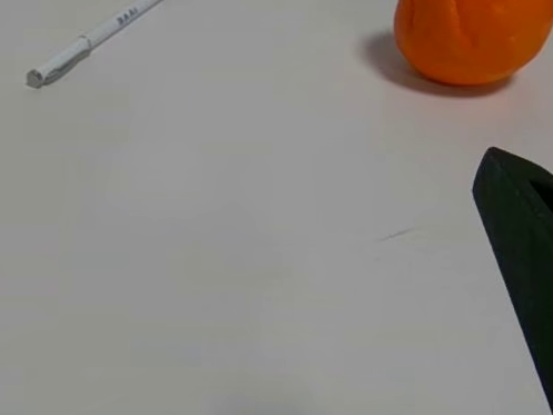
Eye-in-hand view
Operator: Estimate the distance between the camera and point (379, 45). (Unit: centimeters)
Robot: 42.3
Operator: Which one's further back, point (207, 126) or point (464, 387)?
Robot: point (207, 126)
Operator: the depth at point (37, 408) (centimeters)?
Robot: 20.9
Operator: I need to know: is point (204, 5) over 30 centimetres from the camera?
Robot: Yes
Operator: Need depth of point (526, 384) from the camera. (Unit: centimeters)
Robot: 24.4
Operator: Please tell me the depth of point (306, 219) as seen from the camera. (Unit: centimeters)
Robot: 29.6
